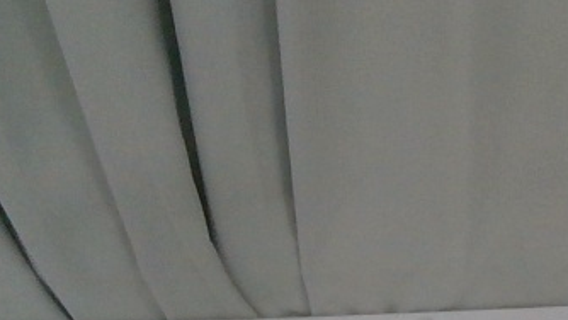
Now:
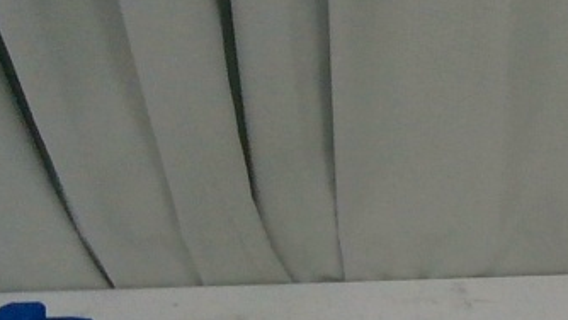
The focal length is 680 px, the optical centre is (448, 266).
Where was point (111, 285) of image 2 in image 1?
out of view
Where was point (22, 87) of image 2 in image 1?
out of view
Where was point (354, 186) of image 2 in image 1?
[315, 226]
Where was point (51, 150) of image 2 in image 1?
[1, 194]
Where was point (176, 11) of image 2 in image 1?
[121, 56]
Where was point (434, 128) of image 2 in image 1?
[395, 168]
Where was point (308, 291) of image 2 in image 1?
out of view
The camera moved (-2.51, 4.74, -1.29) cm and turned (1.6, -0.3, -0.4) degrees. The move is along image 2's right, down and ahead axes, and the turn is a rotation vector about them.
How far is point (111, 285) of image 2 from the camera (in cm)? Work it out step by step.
Same point in image 1: out of view, so can't triangulate
Depth ≈ 60.8 cm
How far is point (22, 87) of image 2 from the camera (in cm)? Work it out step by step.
Same point in image 1: out of view, so can't triangulate
Depth ≈ 47.8 cm
